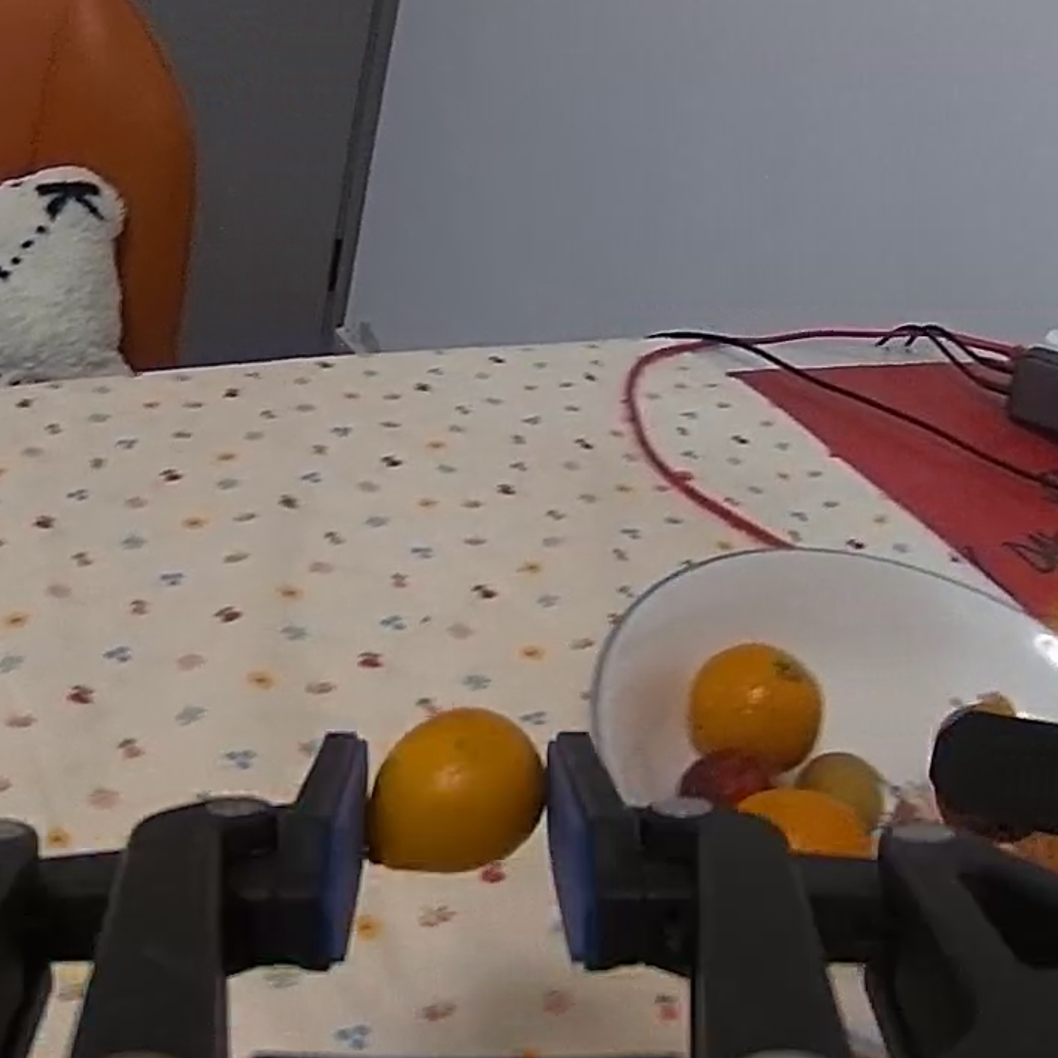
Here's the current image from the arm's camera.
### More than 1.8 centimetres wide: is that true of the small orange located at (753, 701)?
Yes

